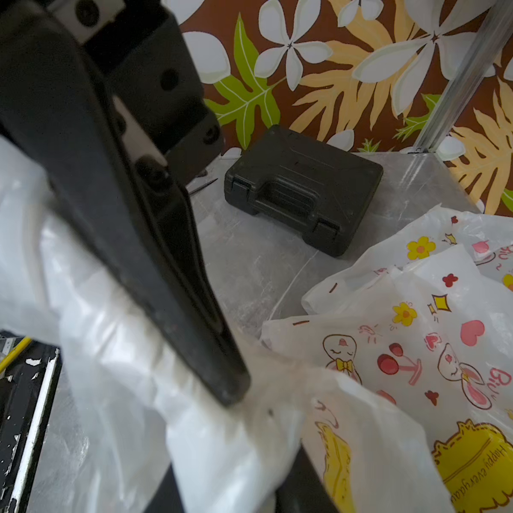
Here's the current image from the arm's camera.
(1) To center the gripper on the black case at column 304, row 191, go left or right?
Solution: Right
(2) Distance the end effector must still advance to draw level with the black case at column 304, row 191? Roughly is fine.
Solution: 0.40 meters
